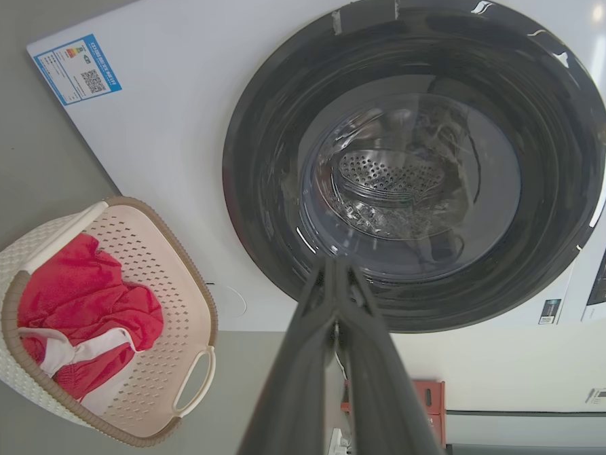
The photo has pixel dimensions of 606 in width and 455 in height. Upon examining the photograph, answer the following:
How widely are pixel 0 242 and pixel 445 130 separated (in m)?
0.57

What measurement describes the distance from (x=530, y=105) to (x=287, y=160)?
0.30 metres

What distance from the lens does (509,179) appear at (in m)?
0.40

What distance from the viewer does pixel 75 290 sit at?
48.2cm

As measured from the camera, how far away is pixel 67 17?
47.6cm

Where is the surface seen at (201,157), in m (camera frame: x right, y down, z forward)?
(-0.149, -0.103, 0.498)

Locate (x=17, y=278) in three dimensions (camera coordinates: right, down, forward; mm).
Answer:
(-260, 46, 320)

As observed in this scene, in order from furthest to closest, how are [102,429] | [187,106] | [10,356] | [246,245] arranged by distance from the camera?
1. [246,245]
2. [187,106]
3. [102,429]
4. [10,356]

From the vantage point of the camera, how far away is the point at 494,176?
409mm

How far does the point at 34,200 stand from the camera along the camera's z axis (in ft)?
1.55

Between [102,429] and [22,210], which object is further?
[22,210]

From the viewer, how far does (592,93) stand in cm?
29.8

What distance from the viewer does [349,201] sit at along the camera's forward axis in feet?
1.70

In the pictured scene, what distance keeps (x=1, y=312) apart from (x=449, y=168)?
0.51 metres

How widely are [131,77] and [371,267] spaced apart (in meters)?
0.44

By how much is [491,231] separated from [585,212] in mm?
116

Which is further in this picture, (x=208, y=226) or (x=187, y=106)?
(x=208, y=226)

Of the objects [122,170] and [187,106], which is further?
[122,170]

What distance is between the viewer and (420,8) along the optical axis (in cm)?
29.2

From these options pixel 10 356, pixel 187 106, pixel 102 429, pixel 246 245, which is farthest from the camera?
pixel 246 245

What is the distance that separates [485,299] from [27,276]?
56.2 cm

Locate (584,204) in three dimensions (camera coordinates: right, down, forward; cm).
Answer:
(33.8, -2.8, 35.7)

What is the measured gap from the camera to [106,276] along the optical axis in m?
0.52
